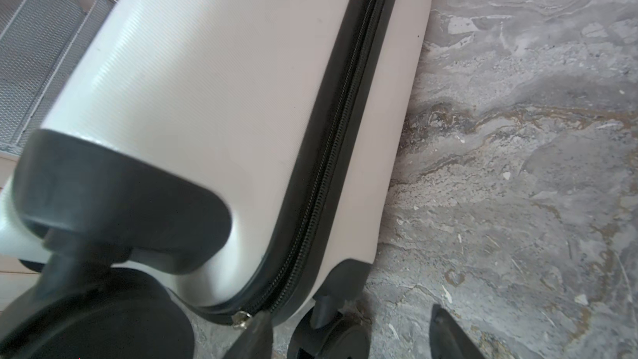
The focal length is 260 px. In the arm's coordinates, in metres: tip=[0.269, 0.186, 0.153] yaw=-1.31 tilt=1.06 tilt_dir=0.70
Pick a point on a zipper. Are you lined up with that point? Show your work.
Zipper: pixel (277, 293)
Spot straight below the gripper: (454, 315)
Offset right in the picture ≈ -0.058 m
Offset up in the picture ≈ 0.011 m
Picture right, in the arm's axes = (cos(yaw), sin(yaw)) = (cos(-1.31), sin(-1.31)) = (0.258, -0.966)
Picture up, in the arm's axes = (-sin(yaw), cos(yaw)) = (0.966, 0.258)
Move = offset right × picture right + offset up × picture up = -0.058 × (0.258, -0.966) + 0.011 × (0.966, 0.258) = (-0.004, 0.059) m
New position = tip + move = (0.269, 0.186) + (-0.004, 0.059) = (0.265, 0.245) m
Distance to move = √((-0.004)² + 0.059²) = 0.059 m
Lined up (within 0.02 m)? 0.059 ≥ 0.02, so no
